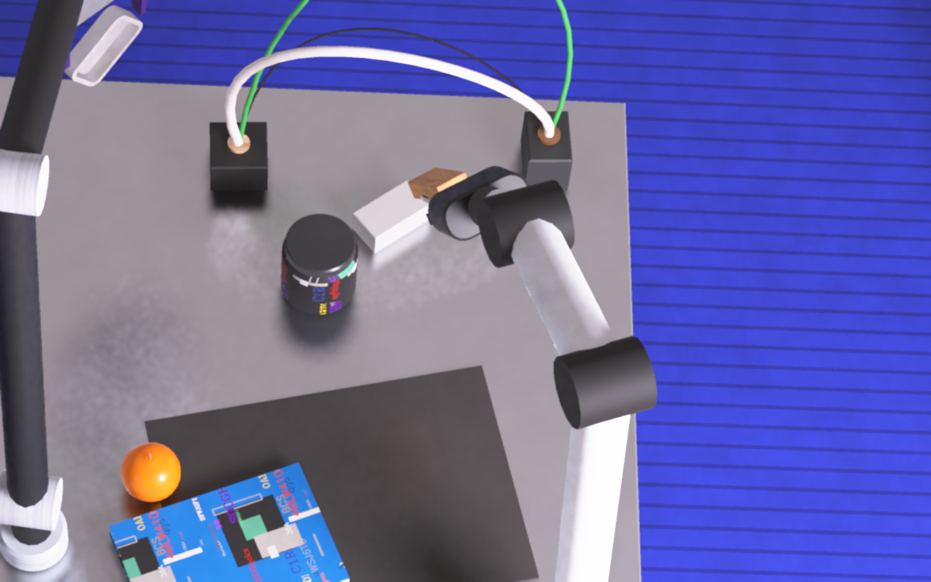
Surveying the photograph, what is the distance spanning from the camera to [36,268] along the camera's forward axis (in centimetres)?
290.6

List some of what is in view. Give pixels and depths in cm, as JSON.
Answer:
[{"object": "tray", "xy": [102, 45], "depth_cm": 332.5}, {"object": "block", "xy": [434, 182], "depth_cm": 321.7}]

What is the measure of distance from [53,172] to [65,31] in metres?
0.676

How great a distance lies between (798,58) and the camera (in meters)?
4.828

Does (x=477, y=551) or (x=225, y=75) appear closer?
(x=477, y=551)

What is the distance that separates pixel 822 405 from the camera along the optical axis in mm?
4485

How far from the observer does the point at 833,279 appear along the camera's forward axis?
460.6 centimetres

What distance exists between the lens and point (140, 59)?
186.40 inches

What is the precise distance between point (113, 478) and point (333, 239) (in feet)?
1.231

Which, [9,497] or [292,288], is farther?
[292,288]

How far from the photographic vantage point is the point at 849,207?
15.353 feet

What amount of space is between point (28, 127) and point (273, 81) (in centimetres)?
191.5

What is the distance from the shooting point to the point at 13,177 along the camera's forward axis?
9.116 feet

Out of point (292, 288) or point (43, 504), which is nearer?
point (43, 504)

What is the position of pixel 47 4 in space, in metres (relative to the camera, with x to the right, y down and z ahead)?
(-0.414, -0.284, 2.938)

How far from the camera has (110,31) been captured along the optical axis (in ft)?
10.878

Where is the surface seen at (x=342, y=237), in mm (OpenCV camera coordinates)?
(-143, -62, 3448)

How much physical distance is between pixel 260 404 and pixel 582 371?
74.1cm
